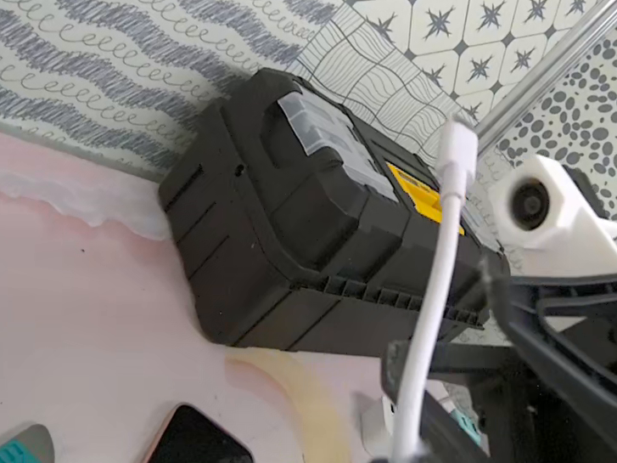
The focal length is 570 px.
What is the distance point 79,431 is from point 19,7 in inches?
12.16

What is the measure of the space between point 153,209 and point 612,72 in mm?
685

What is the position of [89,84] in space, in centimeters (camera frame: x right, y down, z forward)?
(-19.7, -13.1, 56.0)

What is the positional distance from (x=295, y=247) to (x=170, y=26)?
0.766 ft

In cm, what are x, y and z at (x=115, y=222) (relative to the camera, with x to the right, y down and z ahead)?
(-16.6, -1.2, 55.0)

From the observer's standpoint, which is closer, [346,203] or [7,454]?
[7,454]

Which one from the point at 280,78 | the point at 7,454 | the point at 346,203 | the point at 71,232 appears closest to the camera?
the point at 7,454

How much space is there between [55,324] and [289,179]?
192 millimetres

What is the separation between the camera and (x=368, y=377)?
0.677 meters

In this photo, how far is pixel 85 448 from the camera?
0.392 metres

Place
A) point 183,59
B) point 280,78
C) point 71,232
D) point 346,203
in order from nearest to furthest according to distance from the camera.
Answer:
point 346,203
point 71,232
point 280,78
point 183,59

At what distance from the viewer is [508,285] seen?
14.5cm

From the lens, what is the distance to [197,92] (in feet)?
2.013

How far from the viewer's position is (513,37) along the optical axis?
77.1cm

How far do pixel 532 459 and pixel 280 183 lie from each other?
0.336 metres

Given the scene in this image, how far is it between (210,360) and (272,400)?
6.7 centimetres

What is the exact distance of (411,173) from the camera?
2.172 feet

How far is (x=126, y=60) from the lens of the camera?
556 millimetres

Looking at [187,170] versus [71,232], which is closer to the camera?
[71,232]

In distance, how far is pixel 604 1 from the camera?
2.601ft

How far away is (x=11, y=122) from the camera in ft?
1.841

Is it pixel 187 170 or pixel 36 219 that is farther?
pixel 187 170

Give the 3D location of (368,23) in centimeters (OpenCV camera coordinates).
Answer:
(7.1, -22.6, 63.8)
